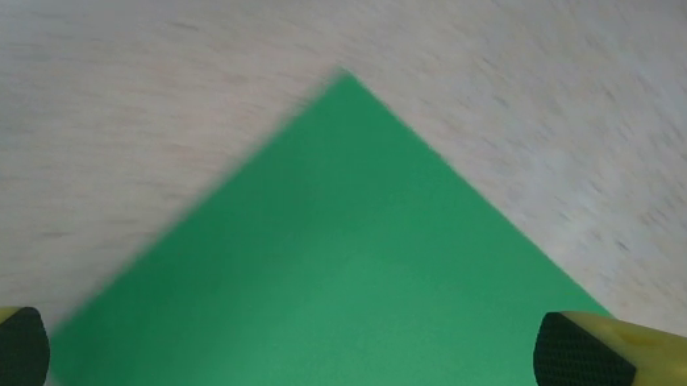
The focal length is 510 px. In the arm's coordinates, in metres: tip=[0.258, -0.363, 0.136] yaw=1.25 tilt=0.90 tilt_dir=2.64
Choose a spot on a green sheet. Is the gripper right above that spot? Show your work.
Green sheet: at (342, 308)
Spot straight below the gripper: (224, 352)
Gap right in the image ≈ 0.050 m
Gap up in the image ≈ 0.018 m
Image right, in the arm's axes = (cos(yaw), sin(yaw)) = (cos(1.25), sin(1.25)) = (0.315, 0.949)
Image up, in the arm's axes = (-sin(yaw), cos(yaw)) = (-0.949, 0.315)
Move = gap right × image right + gap up × image up = 0.050 × (0.315, 0.949) + 0.018 × (-0.949, 0.315) = (-0.001, 0.053) m
Target = tip + move = (0.258, -0.363) + (-0.001, 0.053) = (0.257, -0.310) m
Distance to move = √((-0.001)² + 0.053²) = 0.053 m
Lined up (within 0.02 m)? 0.053 ≥ 0.02, so no
